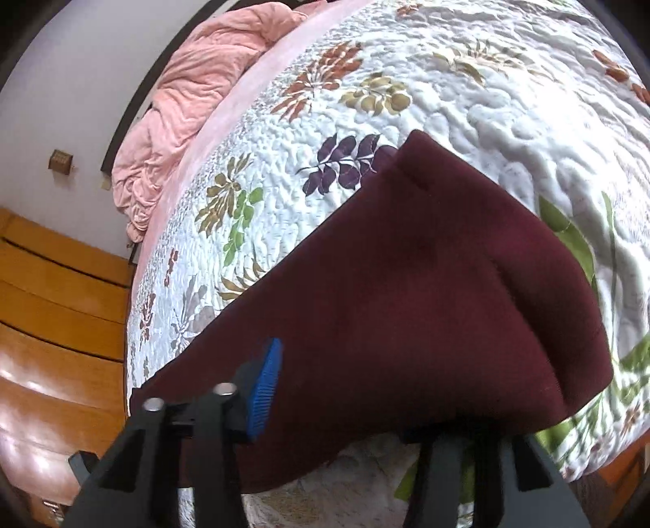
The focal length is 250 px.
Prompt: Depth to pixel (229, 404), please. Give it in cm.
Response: 6.5 centimetres

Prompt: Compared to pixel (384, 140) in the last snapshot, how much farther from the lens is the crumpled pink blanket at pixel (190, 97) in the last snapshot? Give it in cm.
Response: 69.6 centimetres

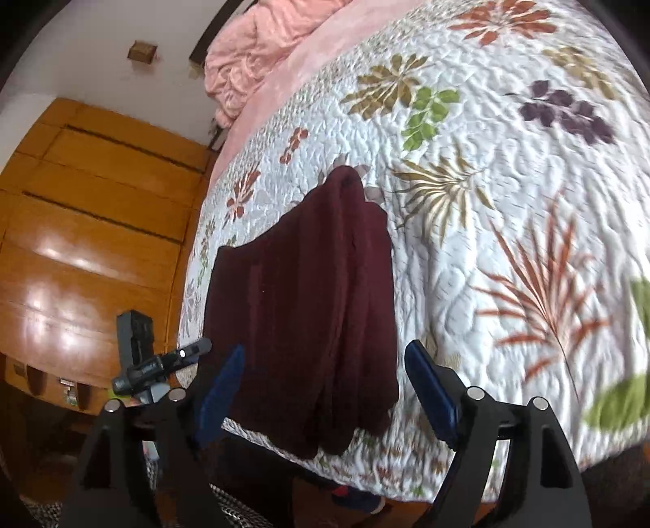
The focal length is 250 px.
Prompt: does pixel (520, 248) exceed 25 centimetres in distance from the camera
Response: No

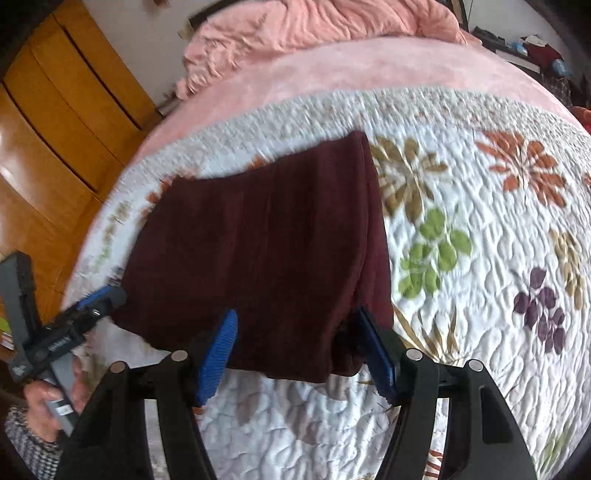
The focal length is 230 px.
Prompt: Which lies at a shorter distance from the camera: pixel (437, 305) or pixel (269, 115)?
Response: Pixel (437, 305)

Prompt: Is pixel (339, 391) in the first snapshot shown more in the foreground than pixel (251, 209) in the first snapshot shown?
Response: Yes

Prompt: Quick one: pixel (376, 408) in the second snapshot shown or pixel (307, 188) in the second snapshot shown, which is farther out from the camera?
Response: Pixel (307, 188) in the second snapshot shown

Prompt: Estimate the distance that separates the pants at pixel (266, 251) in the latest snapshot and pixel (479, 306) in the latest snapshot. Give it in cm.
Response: 18.0 centimetres

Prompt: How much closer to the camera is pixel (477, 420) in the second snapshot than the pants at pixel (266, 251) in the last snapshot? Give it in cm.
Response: 11.2 centimetres

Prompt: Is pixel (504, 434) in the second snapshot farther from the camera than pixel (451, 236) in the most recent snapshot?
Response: No

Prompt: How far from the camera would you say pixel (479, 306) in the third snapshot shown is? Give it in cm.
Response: 13.6 centimetres

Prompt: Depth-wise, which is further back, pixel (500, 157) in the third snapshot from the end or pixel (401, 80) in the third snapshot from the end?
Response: Pixel (401, 80) in the third snapshot from the end

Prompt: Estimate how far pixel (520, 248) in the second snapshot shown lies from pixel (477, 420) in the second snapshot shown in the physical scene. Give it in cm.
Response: 11.2 centimetres

